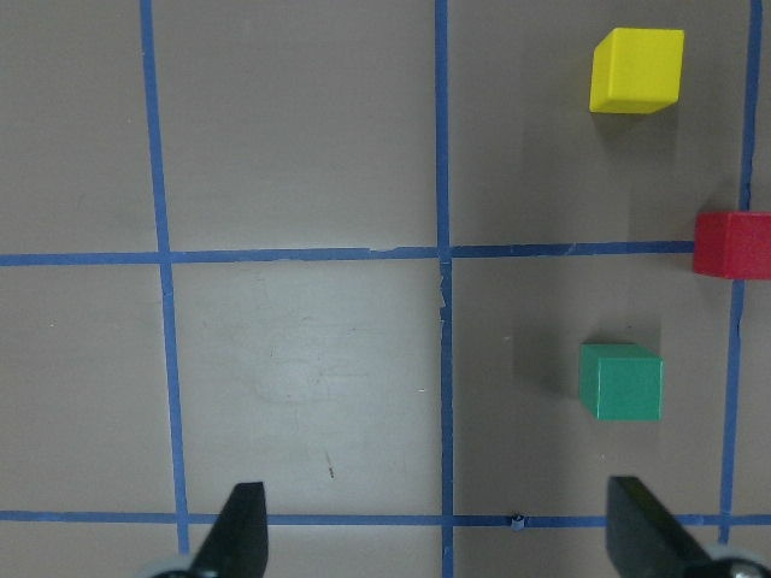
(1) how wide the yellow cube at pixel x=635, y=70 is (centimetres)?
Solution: Somewhere near 6.1 cm.
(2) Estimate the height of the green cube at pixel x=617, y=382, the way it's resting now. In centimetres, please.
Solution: It's 5.2 cm tall.
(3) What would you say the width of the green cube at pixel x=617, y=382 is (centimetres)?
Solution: Close to 6.2 cm.
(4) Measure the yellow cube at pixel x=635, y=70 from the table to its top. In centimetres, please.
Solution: I'd say 5.0 cm.
